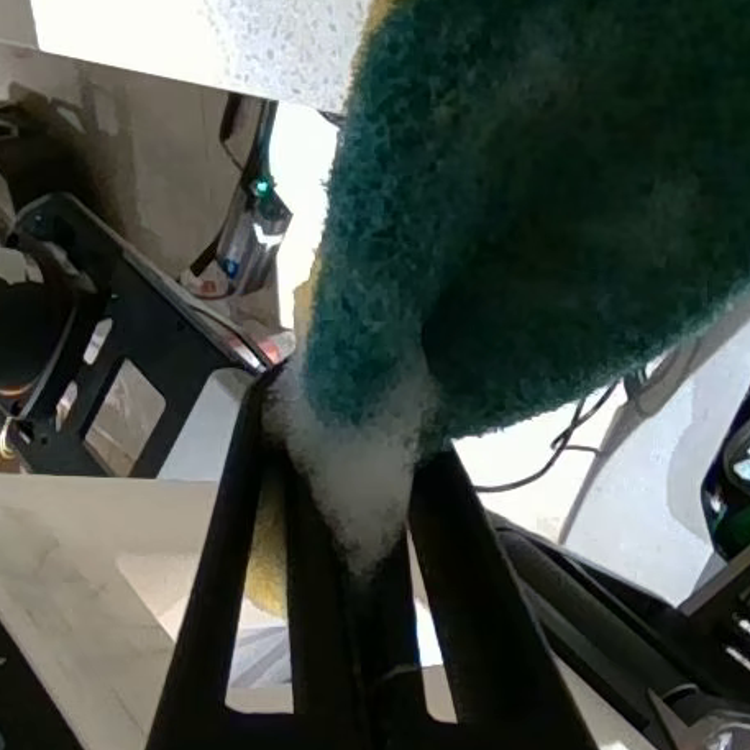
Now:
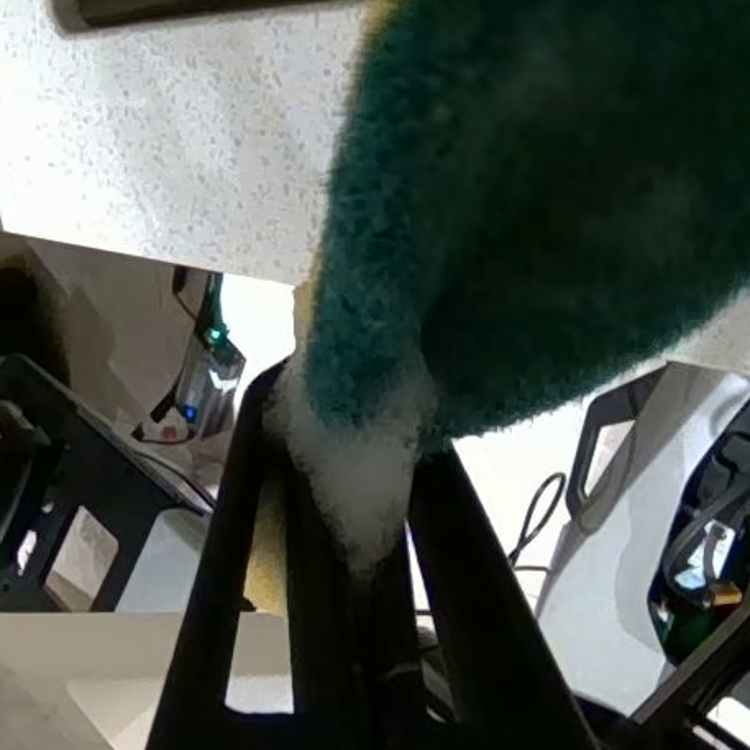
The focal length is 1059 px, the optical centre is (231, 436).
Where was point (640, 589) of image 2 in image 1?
[695, 477]
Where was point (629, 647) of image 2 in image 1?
[677, 535]
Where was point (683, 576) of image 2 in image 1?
[742, 467]
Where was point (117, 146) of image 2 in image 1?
out of view
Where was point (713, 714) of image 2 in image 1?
out of view
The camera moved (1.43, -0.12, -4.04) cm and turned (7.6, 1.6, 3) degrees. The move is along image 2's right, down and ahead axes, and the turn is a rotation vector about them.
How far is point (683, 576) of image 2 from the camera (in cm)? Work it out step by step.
Same point in image 1: (742, 467)
Lens distortion: small
With the camera's turn undone = (742, 467) rotated by (-7.6, -1.6, -3) degrees = (716, 581)
Parallax in x = 716 − 683 = 33 px
Pixels from centre = 716 − 231 = 485 px
Depth = (focal length × move right − pixels from centre × move ahead) ÷ parallax = (1059 × 1.43 − 485 × (-4.04)) ÷ 33 = (1514.37 − (-1959.4)) ÷ 33 = 3473.77 ÷ 33 = 105.3 cm
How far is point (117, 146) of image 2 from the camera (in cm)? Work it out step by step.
Same point in image 1: out of view, so can't triangulate
Estimated depth ≈ 47.1 cm
